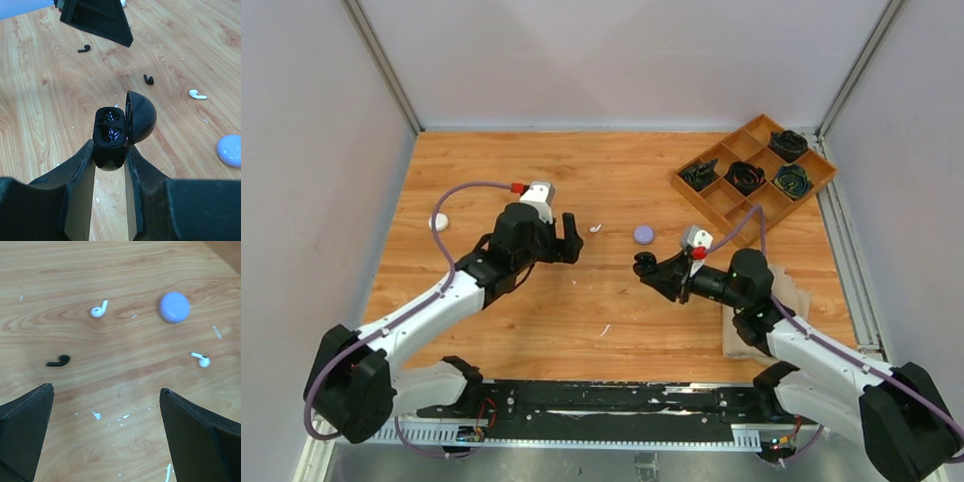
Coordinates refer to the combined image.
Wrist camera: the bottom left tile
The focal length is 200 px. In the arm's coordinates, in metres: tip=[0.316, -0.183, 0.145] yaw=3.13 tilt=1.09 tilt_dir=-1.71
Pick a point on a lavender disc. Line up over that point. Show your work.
Lavender disc: at (175, 306)
Going straight down, the gripper lands at: (82, 397)
Gap right in the picture ≈ 0.133 m
Gap up in the picture ≈ 0.143 m
Picture right, in the arm's axes = (cos(yaw), sin(yaw)) = (cos(3.13), sin(3.13)) = (-1.000, 0.012)
Picture up, in the arm's axes = (-sin(yaw), cos(yaw)) = (-0.012, -1.000)
Move = gap right × picture right + gap up × picture up = 0.133 × (-1.000, 0.012) + 0.143 × (-0.012, -1.000) = (-0.135, -0.141) m
Target = tip + move = (0.316, -0.183) + (-0.135, -0.141) = (0.181, -0.324) m
Length of the move = √((-0.135)² + (-0.141)²) = 0.195 m
Lined up before moving (within 0.02 m)? 0.195 ≥ 0.02, so no
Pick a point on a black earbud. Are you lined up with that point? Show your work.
Black earbud: at (63, 359)
Going straight down, the gripper lands at: (82, 397)
Gap right in the picture ≈ -0.029 m
Gap up in the picture ≈ 0.050 m
Picture right, in the arm's axes = (cos(yaw), sin(yaw)) = (cos(3.13), sin(3.13)) = (-1.000, 0.012)
Picture up, in the arm's axes = (-sin(yaw), cos(yaw)) = (-0.012, -1.000)
Move = gap right × picture right + gap up × picture up = -0.029 × (-1.000, 0.012) + 0.050 × (-0.012, -1.000) = (0.028, -0.050) m
Target = tip + move = (0.316, -0.183) + (0.028, -0.050) = (0.344, -0.233) m
Length of the move = √(0.028² + (-0.050)²) = 0.057 m
Lined up (within 0.02 m)? 0.057 ≥ 0.02, so no
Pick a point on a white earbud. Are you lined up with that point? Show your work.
White earbud: at (99, 310)
Going straight down, the gripper lands at: (82, 397)
Gap right in the picture ≈ 0.018 m
Gap up in the picture ≈ 0.125 m
Picture right, in the arm's axes = (cos(yaw), sin(yaw)) = (cos(3.13), sin(3.13)) = (-1.000, 0.012)
Picture up, in the arm's axes = (-sin(yaw), cos(yaw)) = (-0.012, -1.000)
Move = gap right × picture right + gap up × picture up = 0.018 × (-1.000, 0.012) + 0.125 × (-0.012, -1.000) = (-0.019, -0.125) m
Target = tip + move = (0.316, -0.183) + (-0.019, -0.125) = (0.297, -0.308) m
Length of the move = √((-0.019)² + (-0.125)²) = 0.126 m
Lined up (within 0.02 m)? 0.126 ≥ 0.02, so no
